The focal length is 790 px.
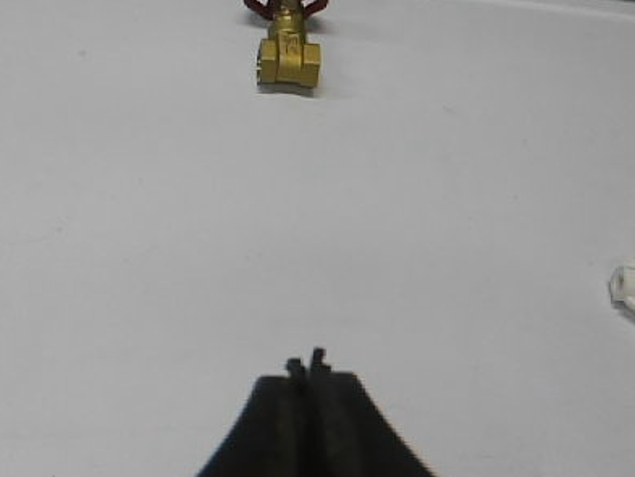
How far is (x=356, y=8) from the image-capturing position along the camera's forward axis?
52.4cm

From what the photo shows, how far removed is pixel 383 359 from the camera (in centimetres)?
36.2

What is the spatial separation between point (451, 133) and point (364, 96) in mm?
56

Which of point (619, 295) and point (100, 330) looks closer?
point (100, 330)

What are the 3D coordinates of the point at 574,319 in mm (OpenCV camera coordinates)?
(127, 40, 396)

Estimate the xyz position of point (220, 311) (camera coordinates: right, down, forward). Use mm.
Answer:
(-45, 33, 363)

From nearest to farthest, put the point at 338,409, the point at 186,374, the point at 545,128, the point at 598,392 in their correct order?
the point at 338,409 → the point at 186,374 → the point at 598,392 → the point at 545,128

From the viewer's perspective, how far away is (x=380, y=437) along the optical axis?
10.0cm

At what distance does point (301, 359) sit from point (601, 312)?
0.158 metres

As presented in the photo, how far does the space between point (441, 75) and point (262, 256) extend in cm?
18.8

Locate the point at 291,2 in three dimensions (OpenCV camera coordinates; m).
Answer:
(-0.015, -0.140, 0.472)

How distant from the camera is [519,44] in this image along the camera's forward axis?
0.531m

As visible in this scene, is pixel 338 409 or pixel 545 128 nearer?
pixel 338 409

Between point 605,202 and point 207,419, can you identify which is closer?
point 207,419

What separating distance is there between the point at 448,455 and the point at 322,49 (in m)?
0.266

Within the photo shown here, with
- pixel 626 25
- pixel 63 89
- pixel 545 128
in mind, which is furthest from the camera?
pixel 626 25

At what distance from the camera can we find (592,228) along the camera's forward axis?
0.437 meters

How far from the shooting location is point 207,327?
0.356 meters

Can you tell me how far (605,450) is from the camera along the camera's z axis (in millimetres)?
353

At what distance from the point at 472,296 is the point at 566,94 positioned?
0.598 ft

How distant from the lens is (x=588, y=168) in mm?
467

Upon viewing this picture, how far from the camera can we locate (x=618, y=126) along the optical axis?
496mm

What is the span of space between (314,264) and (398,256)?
45 millimetres
